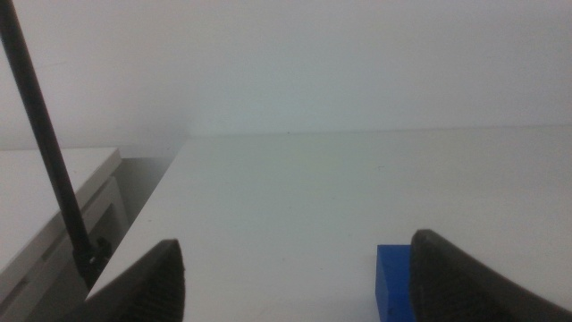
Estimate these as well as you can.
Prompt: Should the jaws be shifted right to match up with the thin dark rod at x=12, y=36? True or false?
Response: false

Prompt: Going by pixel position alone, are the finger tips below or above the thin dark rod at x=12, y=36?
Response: below

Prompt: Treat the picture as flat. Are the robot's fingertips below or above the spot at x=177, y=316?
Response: above

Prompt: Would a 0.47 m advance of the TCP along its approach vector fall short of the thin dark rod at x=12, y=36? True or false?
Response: false

